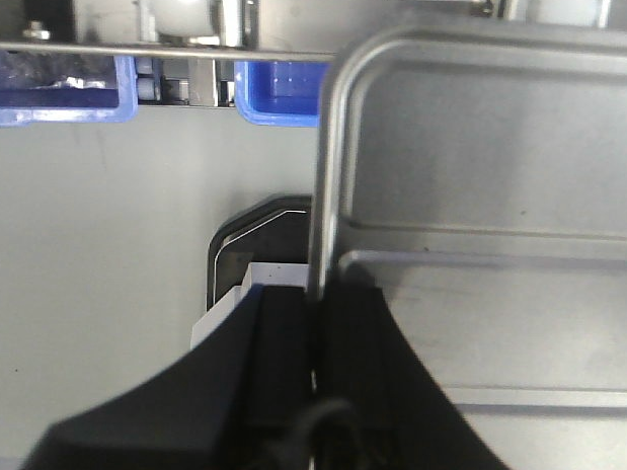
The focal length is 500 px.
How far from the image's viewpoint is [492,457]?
6.8 centimetres

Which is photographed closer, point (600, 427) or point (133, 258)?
point (600, 427)

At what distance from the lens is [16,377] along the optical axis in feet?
3.50

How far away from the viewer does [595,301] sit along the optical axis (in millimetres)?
128

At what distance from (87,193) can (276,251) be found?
0.35m

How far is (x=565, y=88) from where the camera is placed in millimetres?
112

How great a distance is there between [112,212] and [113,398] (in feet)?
2.93

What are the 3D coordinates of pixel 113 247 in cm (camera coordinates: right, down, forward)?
(-36.3, 2.3, 92.0)

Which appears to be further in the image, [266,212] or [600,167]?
[266,212]

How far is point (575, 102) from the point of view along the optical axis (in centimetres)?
11.2

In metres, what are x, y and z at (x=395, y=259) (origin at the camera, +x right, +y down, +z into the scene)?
(0.019, 0.006, 0.118)

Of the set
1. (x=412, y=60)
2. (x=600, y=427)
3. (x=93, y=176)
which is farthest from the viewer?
(x=93, y=176)

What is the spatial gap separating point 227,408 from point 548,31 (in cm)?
10.0

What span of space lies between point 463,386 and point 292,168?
87.8 centimetres

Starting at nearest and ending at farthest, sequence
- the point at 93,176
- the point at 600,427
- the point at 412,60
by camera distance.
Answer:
the point at 412,60 → the point at 600,427 → the point at 93,176

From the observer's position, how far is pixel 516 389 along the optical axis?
134 millimetres

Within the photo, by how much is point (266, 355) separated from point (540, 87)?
0.08 meters

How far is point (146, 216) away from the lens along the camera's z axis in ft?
2.99

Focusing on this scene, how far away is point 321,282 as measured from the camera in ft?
0.39

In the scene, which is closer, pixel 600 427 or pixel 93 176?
pixel 600 427

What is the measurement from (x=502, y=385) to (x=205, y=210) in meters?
0.85

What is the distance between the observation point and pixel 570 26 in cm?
11.2

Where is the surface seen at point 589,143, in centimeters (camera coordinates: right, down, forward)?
(6.2, -2.1, 11.4)
